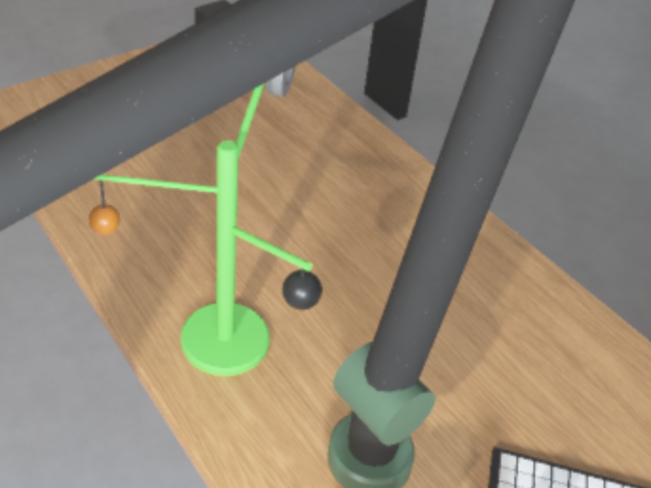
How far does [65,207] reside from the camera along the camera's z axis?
50.96 inches

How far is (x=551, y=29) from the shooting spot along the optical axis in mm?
670

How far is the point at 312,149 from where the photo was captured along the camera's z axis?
1.45 meters

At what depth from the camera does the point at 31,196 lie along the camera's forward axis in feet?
1.73

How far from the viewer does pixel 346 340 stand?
1160 mm

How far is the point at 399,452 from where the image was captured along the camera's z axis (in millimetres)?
1005

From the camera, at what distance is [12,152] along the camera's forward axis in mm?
518

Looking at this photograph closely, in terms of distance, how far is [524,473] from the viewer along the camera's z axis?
102.4 cm
